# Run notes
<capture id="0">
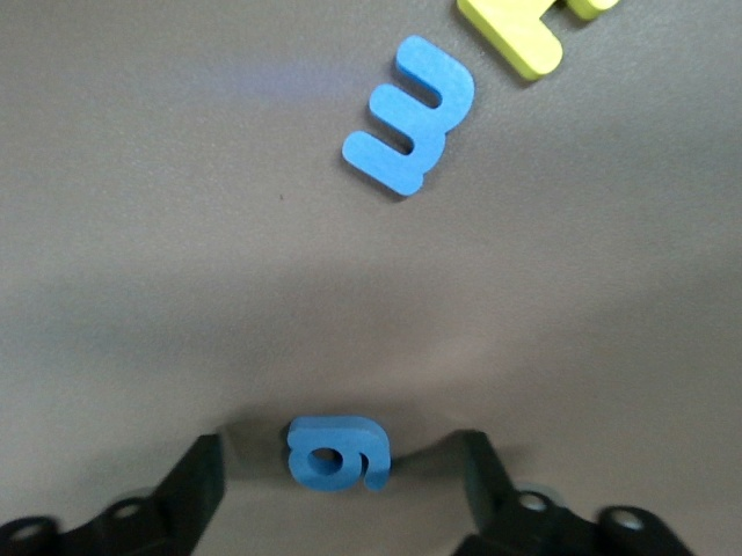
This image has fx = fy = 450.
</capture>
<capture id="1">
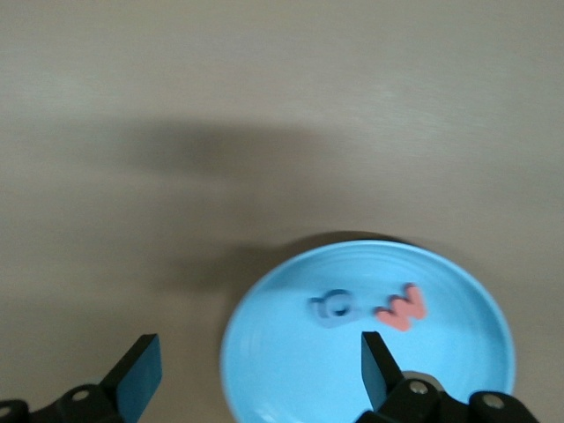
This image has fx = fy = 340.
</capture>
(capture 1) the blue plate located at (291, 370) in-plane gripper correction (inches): 0.7 to the right; 2.8 down
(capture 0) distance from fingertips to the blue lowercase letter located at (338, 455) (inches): 0.5
